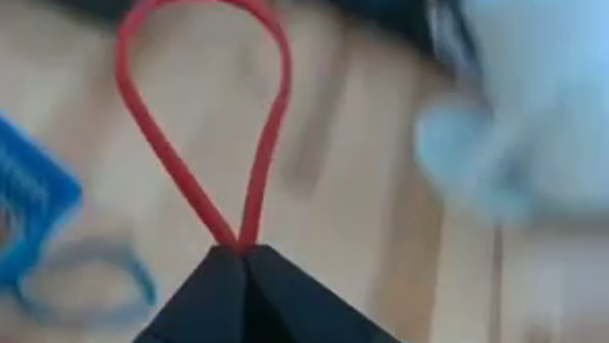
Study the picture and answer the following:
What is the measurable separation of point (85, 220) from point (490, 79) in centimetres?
26.6

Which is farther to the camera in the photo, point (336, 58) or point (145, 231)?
point (336, 58)

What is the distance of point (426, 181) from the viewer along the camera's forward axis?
0.49 meters

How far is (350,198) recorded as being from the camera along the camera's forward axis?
0.45 metres

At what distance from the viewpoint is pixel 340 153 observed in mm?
473

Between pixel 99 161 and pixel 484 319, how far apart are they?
0.25 meters

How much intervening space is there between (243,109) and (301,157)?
0.170ft

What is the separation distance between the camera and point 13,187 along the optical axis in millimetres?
308

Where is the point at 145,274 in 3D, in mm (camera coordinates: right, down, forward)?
(-85, 55, 347)

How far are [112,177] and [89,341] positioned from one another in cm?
10.5

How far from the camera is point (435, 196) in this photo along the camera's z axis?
484 mm

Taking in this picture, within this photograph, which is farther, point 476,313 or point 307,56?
point 307,56

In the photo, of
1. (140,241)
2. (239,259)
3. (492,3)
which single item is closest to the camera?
(239,259)

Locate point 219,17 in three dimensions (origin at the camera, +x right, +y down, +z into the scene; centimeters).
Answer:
(-6.8, -12.2, 52.0)

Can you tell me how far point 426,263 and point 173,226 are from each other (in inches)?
6.44

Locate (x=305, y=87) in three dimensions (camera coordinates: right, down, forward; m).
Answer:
(-0.001, -0.063, 0.505)

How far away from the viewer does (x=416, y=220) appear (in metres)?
0.46

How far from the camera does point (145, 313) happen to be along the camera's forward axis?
13.15 inches

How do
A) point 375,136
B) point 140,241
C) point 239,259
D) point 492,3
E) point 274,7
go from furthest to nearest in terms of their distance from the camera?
1. point 274,7
2. point 375,136
3. point 492,3
4. point 140,241
5. point 239,259

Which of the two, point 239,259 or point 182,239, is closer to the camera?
point 239,259

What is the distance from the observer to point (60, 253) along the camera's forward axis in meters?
0.33

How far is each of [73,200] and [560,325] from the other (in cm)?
31.8

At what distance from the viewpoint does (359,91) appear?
0.53m
